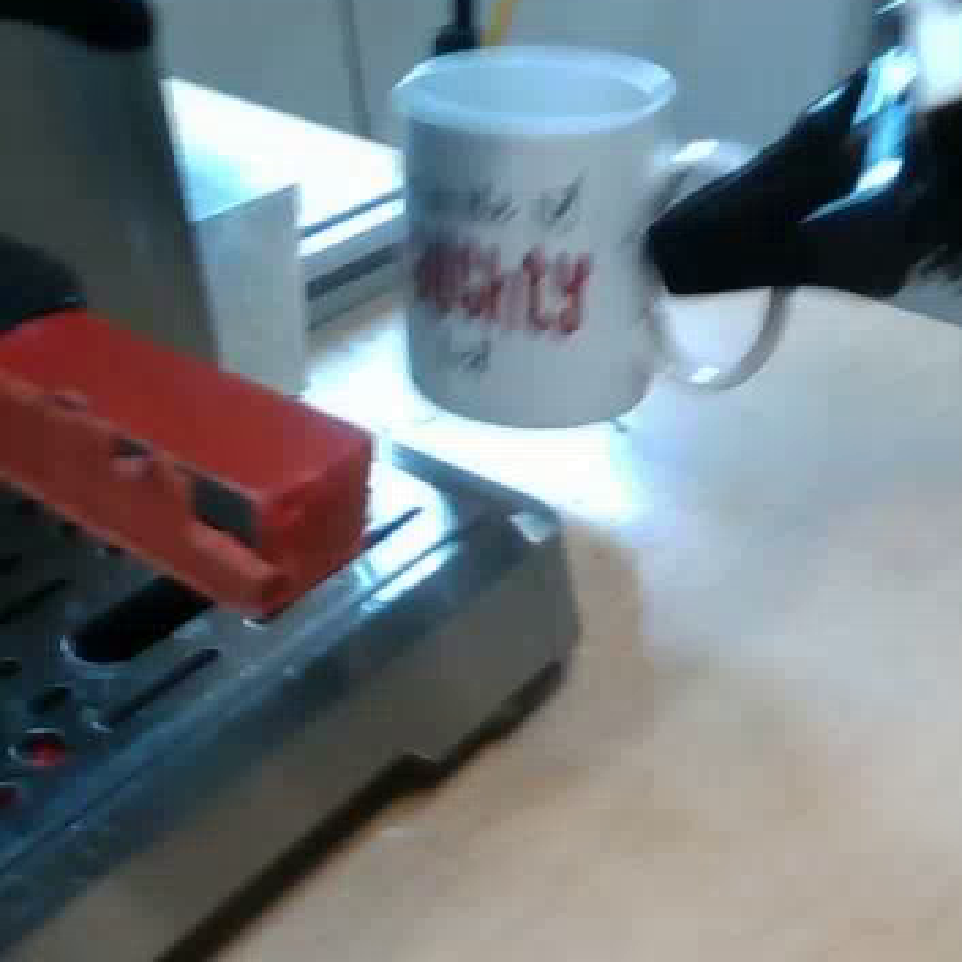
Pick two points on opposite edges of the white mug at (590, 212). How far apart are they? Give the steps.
True span ≈ 11.1 cm
Endpoints: (582, 49), (601, 422)
Apparent span = √((601 - 582)² + (422 - 49)²) = 373 px
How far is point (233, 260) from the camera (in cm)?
53.5
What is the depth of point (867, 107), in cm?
41.5
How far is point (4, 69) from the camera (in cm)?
39.0
